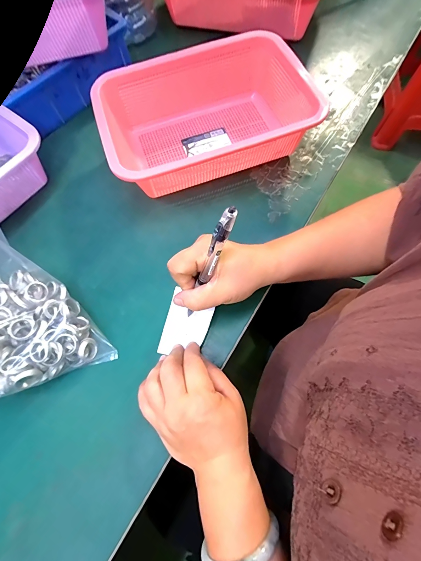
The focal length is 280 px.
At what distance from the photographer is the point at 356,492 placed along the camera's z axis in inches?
6.21

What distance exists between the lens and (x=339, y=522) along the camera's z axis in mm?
154

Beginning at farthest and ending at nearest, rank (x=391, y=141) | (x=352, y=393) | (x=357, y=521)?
(x=391, y=141) > (x=352, y=393) > (x=357, y=521)

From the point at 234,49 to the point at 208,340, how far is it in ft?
1.31

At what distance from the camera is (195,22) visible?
48.8 centimetres

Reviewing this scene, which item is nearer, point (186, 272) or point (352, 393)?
point (352, 393)

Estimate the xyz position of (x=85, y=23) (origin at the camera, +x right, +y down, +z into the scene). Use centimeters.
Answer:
(-15.5, -32.0, 34.5)

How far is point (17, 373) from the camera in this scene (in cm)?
25.7

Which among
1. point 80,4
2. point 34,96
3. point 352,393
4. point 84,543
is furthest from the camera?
point 34,96

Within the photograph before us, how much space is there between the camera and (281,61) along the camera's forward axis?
367mm

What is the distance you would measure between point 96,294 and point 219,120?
1.021 feet

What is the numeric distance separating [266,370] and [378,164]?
51.50 inches

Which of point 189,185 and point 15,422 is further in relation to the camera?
point 189,185

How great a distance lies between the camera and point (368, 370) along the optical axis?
0.600 feet

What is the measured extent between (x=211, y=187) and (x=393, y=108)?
4.146 ft

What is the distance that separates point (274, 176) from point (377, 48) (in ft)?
1.03

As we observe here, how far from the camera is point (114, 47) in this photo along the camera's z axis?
0.42 meters

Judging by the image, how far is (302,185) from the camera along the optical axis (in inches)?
14.63

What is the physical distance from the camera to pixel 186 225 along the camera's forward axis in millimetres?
350

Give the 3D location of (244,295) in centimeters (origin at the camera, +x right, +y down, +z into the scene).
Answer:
(3.3, 1.5, 27.0)

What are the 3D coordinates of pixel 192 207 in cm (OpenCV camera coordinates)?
(-2.4, -9.7, 36.7)

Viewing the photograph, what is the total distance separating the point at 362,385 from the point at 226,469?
13.3 cm

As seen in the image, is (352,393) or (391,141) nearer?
(352,393)
